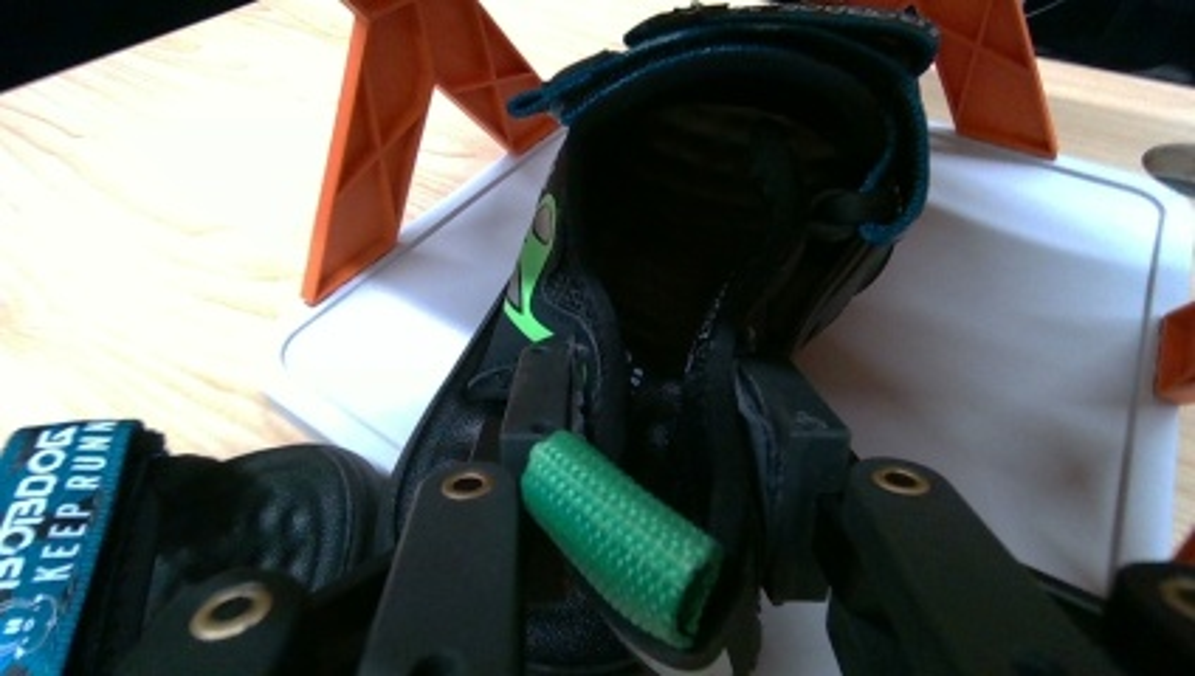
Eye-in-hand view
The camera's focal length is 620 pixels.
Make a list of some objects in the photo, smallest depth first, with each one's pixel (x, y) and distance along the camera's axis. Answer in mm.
- orange plastic bracket: [1176, 350], 171 mm
- white plastic board: [1004, 347], 188 mm
- orange plastic bracket: [401, 52], 190 mm
- orange plastic bracket: [987, 60], 238 mm

